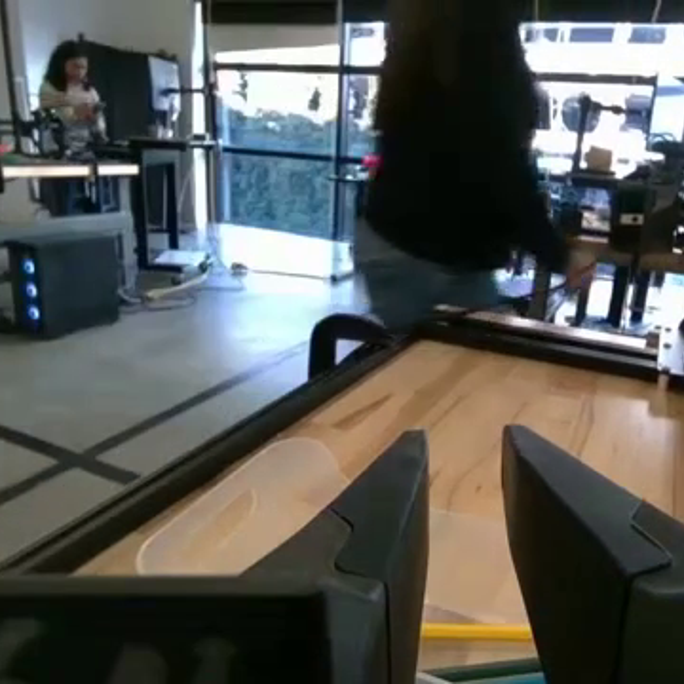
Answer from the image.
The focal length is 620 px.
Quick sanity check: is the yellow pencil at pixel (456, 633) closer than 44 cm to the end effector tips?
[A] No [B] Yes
B

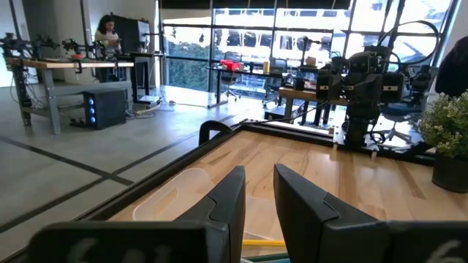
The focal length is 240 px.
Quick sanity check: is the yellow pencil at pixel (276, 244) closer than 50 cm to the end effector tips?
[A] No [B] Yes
B

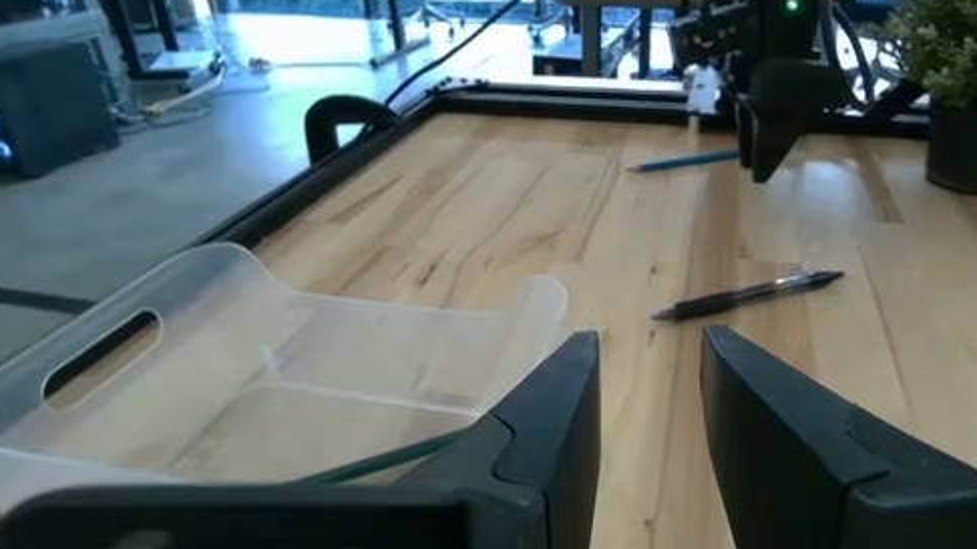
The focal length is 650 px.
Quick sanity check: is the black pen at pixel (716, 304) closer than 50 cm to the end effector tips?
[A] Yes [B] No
A

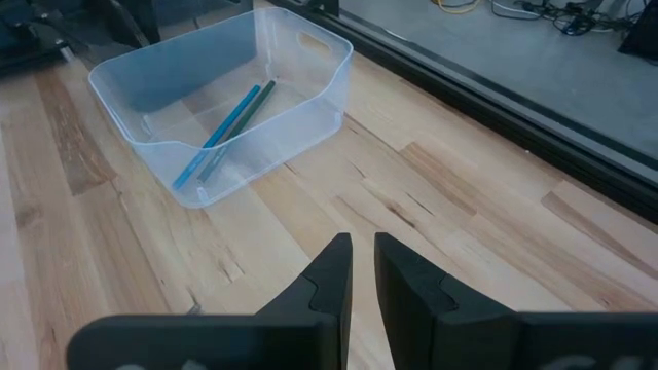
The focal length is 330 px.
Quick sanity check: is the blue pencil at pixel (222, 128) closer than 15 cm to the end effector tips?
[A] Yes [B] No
B

